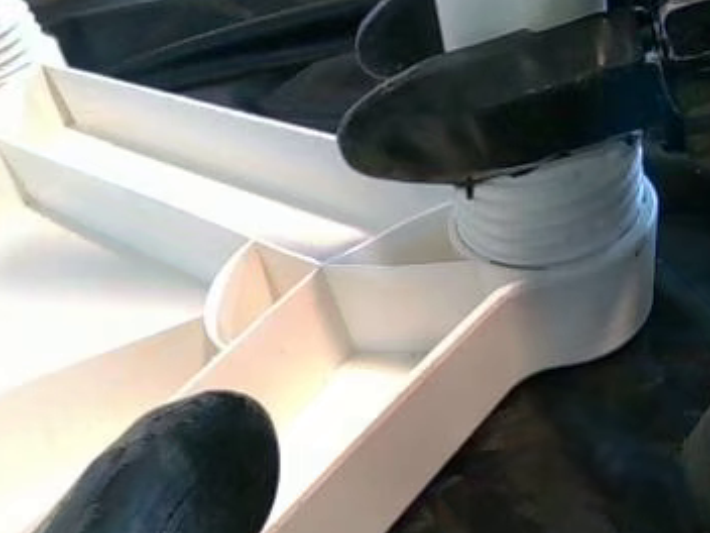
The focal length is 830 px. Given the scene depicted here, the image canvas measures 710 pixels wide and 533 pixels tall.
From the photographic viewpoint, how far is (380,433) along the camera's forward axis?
192 millimetres

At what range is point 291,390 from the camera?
0.727 ft

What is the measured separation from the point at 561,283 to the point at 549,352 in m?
0.020

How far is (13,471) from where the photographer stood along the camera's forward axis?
0.221 meters

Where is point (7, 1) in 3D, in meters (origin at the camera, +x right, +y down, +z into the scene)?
(-0.162, -0.123, 0.413)

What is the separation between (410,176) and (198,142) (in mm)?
167

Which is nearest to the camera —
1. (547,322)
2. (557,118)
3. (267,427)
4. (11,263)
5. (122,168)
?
(267,427)

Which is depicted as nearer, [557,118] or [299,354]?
[557,118]

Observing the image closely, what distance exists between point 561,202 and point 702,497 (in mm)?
119

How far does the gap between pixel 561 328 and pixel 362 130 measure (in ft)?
0.250

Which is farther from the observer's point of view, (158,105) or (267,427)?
(158,105)

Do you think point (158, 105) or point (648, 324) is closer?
point (648, 324)

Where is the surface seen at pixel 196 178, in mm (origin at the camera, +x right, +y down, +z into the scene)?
(-65, -35, 352)

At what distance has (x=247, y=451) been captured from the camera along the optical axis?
0.091 m

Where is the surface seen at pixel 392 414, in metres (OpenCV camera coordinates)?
(0.009, 0.036, 0.193)

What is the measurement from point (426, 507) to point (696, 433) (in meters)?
0.116

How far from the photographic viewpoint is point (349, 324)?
0.763 ft

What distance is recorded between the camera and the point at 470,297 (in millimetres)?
222

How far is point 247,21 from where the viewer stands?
0.456 metres

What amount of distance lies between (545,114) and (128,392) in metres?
0.134

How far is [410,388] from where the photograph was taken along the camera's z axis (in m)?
0.194

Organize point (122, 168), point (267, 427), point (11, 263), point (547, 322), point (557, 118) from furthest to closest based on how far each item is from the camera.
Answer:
point (122, 168)
point (11, 263)
point (547, 322)
point (557, 118)
point (267, 427)

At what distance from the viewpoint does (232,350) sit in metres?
0.208
